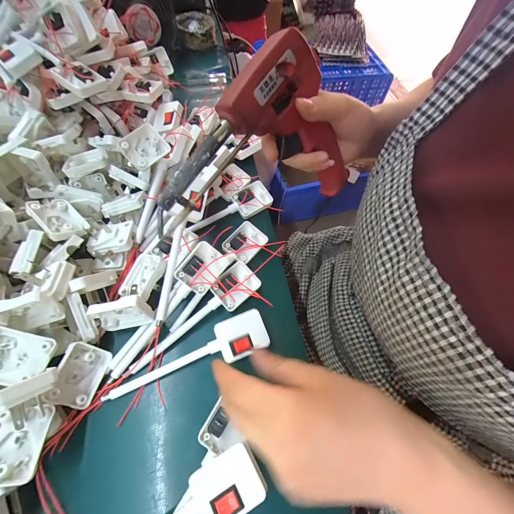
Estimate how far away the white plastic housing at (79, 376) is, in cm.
22.7
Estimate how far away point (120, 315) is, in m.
0.238
